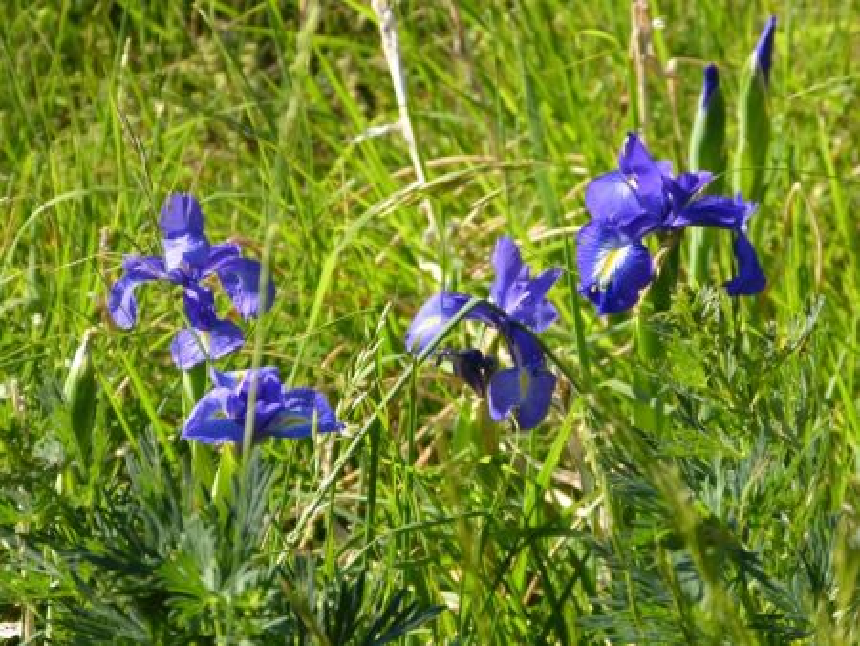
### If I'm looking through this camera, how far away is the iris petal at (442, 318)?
56.4 in

